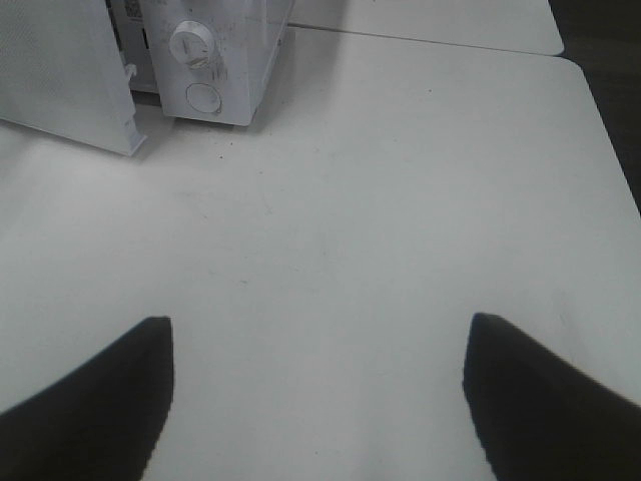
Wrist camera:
1. Is the microwave at pixel (215, 51) further back in the scene than the surface at (454, 359)?
Yes
2. Please report the distance between the lens and the surface at (25, 247). Give it in centimetres.
The camera is 43.3 centimeters from the surface at (25, 247).
3. Please give distance of the surface at (312, 301) from the microwave at pixel (215, 51). Give it in centimetres.
They're about 24.6 centimeters apart.
4. Would you say the surface at (371, 30) is behind the surface at (312, 301), depth-wise, from the camera's view?
Yes
5. Compared with the surface at (104, 437), is the surface at (609, 275) farther from the camera?
Yes
6. Work out how far the surface at (76, 281) is from the camera's viewpoint. Give it in centimetres.
It's roughly 41.5 centimeters from the lens.
7. how far is the surface at (454, 359) from the surface at (371, 30) in real life
Give it in centimetres.
About 49.6 centimeters apart.
